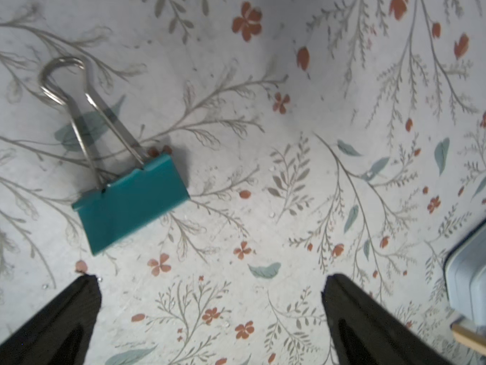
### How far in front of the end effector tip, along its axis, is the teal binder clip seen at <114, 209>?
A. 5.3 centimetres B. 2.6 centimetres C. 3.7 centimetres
B

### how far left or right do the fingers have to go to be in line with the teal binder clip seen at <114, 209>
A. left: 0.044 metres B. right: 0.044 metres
A

